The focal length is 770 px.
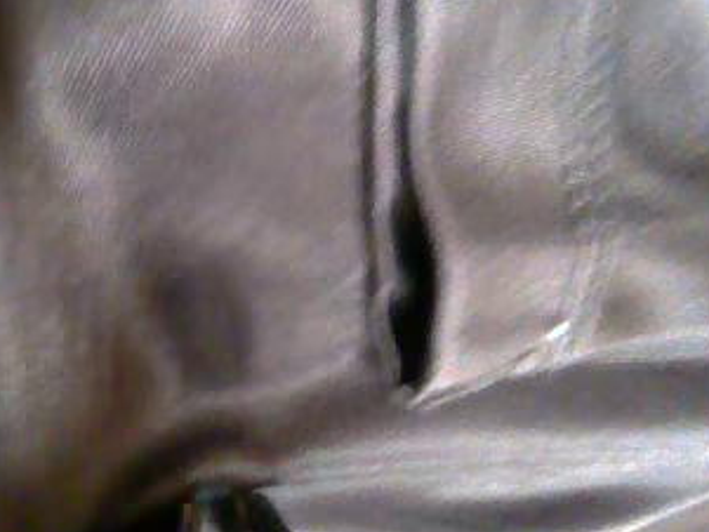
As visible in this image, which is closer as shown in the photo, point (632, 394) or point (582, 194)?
point (582, 194)

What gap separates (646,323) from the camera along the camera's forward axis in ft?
0.378

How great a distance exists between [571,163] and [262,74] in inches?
1.68

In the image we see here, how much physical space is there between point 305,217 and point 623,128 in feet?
0.142

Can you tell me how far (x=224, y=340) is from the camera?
0.092 meters

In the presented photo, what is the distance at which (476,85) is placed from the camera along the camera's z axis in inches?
3.65

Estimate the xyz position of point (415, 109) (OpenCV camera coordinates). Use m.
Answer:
(0.007, -0.018, 0.090)

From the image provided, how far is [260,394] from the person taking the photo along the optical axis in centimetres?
9.6

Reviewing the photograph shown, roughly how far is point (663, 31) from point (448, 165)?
0.032 metres

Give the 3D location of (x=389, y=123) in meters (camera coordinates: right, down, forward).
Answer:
(0.004, -0.016, 0.090)

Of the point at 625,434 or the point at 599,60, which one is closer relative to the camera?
the point at 599,60

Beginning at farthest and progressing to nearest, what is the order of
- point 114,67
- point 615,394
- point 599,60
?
point 615,394
point 599,60
point 114,67

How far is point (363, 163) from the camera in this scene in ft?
0.297

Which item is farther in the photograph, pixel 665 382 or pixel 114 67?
pixel 665 382

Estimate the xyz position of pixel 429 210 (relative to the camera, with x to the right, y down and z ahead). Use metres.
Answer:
(0.009, -0.007, 0.096)

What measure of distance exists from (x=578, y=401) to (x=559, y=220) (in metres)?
0.031

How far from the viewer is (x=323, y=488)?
10.8 cm

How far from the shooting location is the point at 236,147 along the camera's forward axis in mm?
85

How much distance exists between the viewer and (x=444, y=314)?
0.332 ft

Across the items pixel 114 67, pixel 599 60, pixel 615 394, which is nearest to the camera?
pixel 114 67

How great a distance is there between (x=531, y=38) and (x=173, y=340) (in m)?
0.055

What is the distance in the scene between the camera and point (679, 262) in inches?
4.48
